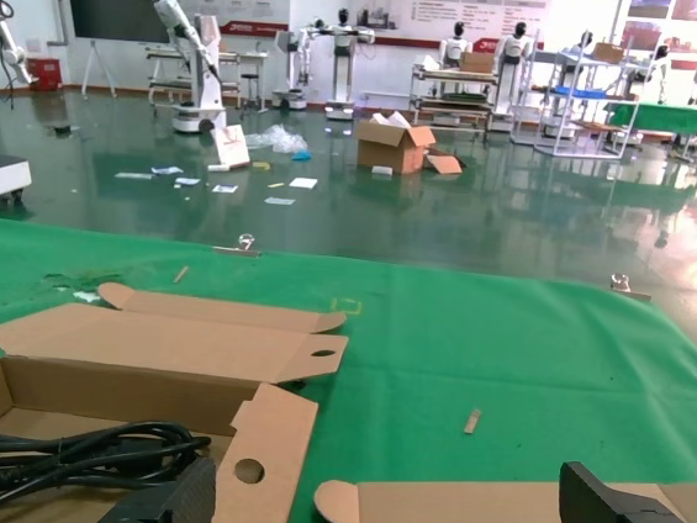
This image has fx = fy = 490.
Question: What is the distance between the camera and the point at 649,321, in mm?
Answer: 628

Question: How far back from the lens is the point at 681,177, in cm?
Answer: 456.0

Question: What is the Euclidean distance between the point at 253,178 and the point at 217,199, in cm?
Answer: 58.0

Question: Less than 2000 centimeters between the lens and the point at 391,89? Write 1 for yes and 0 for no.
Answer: 1

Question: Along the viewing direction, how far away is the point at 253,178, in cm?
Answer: 398.8

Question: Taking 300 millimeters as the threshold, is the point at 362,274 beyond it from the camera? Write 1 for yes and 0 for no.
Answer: 1

